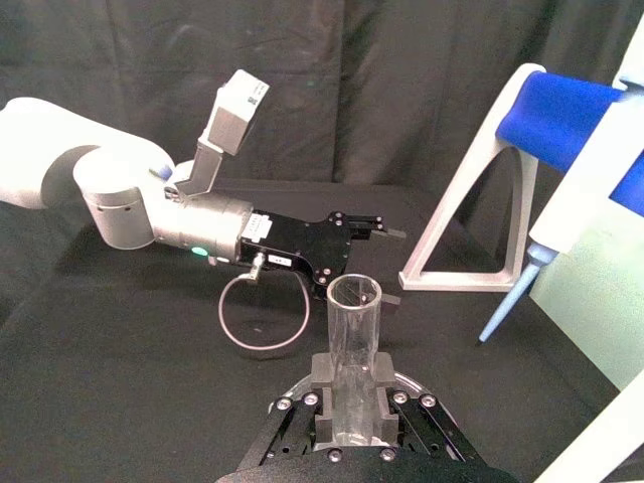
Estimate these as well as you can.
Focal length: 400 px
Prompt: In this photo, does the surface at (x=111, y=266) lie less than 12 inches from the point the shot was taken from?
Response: No

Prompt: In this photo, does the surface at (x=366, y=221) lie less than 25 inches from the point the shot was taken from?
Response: Yes

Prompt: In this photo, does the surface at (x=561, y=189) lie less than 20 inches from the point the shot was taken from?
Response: Yes

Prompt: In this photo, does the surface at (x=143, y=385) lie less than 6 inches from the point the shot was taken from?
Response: No

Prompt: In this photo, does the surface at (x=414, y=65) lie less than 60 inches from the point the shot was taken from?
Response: Yes

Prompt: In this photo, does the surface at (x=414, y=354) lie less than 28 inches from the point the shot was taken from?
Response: Yes

